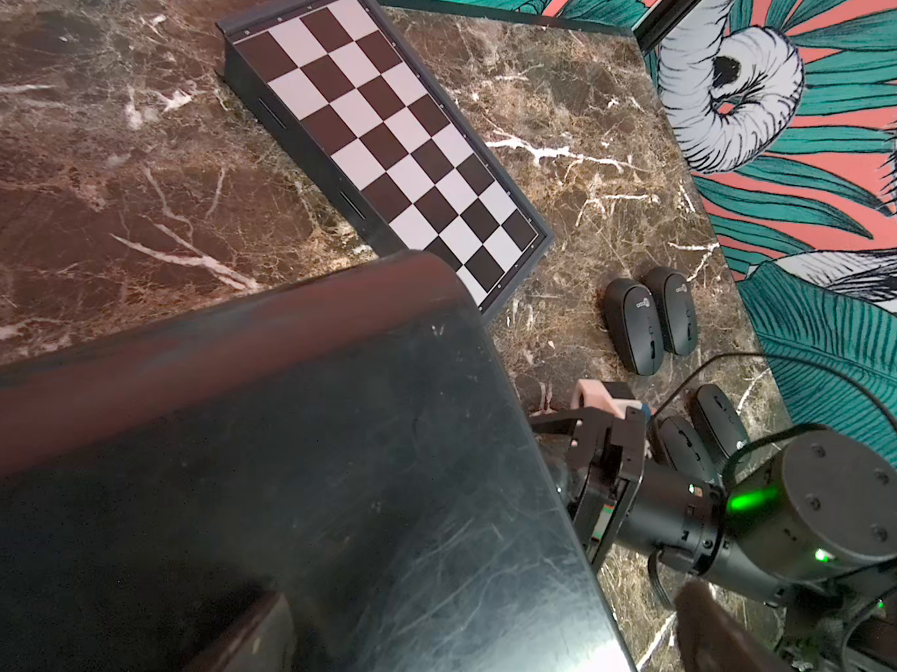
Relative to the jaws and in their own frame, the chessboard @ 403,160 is 0.057m left, 0.068m up and 0.290m forward.
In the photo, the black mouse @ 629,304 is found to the right of the gripper.
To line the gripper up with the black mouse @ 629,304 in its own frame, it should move 0.145m right and 0.055m down.
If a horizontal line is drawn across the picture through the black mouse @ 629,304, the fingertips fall below it.
